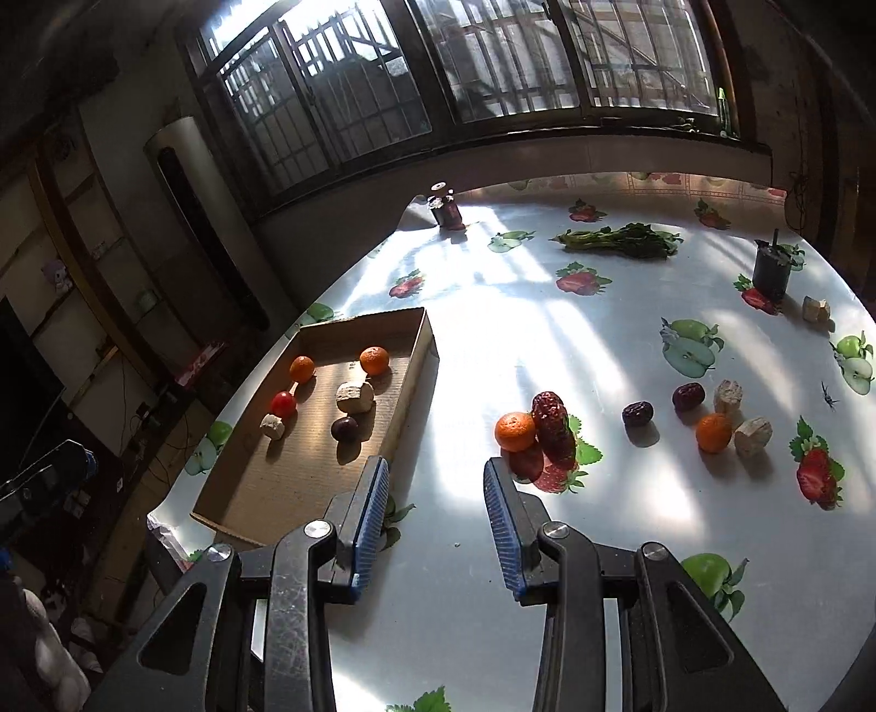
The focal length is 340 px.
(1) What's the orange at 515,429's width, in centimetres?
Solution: About 3 cm, judging by the image.
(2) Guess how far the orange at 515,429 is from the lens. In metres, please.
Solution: That's 0.25 m.
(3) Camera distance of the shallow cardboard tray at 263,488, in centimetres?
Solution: I'd say 31 cm.
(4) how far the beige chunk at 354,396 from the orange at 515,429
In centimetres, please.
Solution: Around 16 cm.
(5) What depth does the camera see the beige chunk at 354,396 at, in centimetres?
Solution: Depth: 32 cm.
